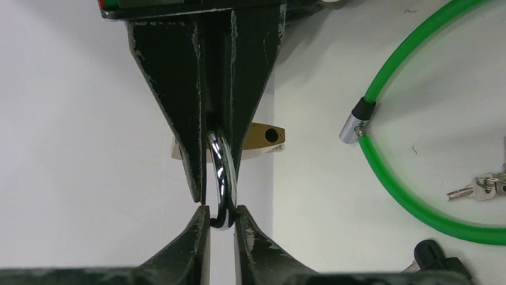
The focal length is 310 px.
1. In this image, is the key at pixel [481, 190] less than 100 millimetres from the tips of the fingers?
No
